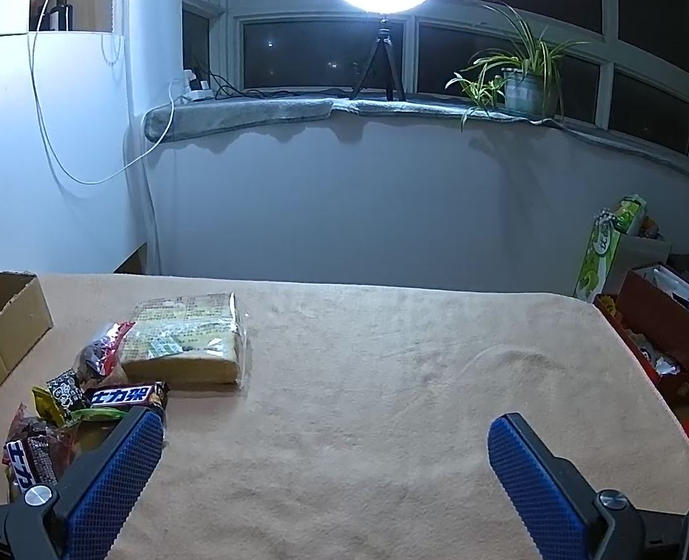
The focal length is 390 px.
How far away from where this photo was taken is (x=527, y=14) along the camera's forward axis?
1210 millimetres

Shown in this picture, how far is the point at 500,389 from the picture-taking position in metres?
0.32

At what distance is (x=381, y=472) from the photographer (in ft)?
0.79

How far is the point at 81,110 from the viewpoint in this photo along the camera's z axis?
57.5 centimetres

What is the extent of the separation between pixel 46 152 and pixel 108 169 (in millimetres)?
202

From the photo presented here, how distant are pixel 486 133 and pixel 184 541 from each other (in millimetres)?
838

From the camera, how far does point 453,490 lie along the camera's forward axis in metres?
0.23

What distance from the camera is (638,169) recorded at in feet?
2.47

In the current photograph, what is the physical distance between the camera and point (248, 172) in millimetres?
815

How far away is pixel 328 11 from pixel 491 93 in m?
0.96

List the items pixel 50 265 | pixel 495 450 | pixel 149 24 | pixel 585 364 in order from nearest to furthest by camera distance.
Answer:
1. pixel 495 450
2. pixel 585 364
3. pixel 50 265
4. pixel 149 24

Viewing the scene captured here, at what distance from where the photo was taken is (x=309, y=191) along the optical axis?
829 millimetres

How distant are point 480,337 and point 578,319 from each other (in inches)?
5.65

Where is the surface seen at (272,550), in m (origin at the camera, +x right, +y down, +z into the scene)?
(-0.040, 0.156, 0.185)

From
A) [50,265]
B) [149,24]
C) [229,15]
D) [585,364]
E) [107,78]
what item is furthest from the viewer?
[229,15]

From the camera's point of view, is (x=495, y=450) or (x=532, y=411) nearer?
(x=495, y=450)

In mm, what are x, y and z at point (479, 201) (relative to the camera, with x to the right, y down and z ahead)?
(298, -175, 827)

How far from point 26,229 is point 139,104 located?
1.451 feet

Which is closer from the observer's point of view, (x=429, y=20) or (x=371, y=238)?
(x=371, y=238)

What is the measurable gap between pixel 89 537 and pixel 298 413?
0.788 ft

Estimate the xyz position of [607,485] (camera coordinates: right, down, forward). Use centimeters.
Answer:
(19.9, 14.7, 21.4)

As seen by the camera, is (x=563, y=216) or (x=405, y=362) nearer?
(x=405, y=362)

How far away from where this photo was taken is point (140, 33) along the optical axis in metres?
0.71
